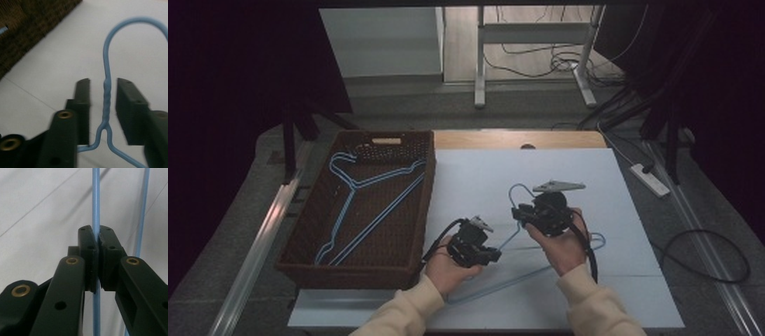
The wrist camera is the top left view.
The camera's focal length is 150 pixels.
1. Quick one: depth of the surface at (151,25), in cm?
27.0 centimeters.
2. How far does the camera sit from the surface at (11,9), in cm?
That's 23.5 centimeters.
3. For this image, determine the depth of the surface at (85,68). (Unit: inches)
9.9 inches, roughly.
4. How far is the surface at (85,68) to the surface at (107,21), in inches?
Estimated: 4.7 inches.
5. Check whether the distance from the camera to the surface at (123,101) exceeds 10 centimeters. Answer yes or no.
No.
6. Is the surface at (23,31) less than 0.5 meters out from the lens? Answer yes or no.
Yes.
